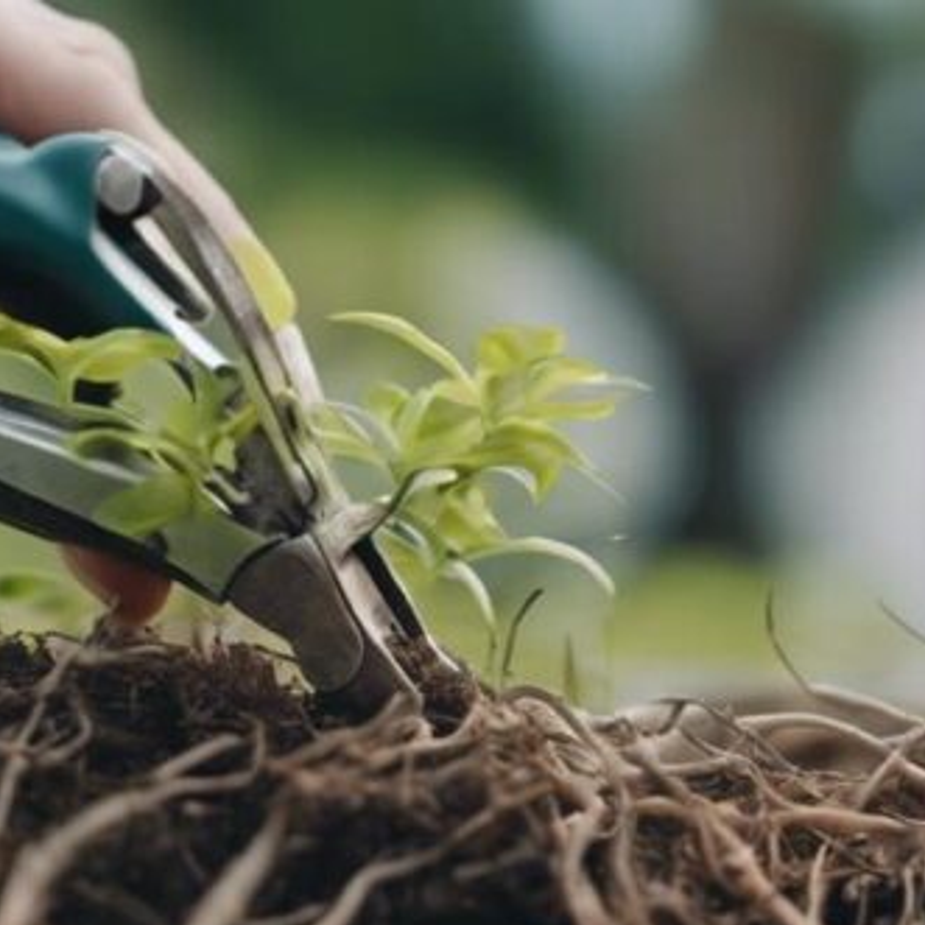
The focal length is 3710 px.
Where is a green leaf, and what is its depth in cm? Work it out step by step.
Pixel: (557, 554)
Endpoints: (473, 551), (616, 582)
Span in the image = √((616 − 473)² + (582 − 551)²) = 146 px
Actual span ≈ 2.8 cm
Distance = focal length × actual span / span in the image = 3710 × 2.8 / 146 = 71.2 cm
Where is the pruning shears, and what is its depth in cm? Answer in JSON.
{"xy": [20, 448], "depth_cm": 68.1}
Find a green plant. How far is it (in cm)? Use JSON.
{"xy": [370, 434], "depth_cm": 70.1}
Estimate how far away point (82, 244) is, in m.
0.707
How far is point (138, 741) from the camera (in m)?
0.625
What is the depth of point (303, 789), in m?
0.589
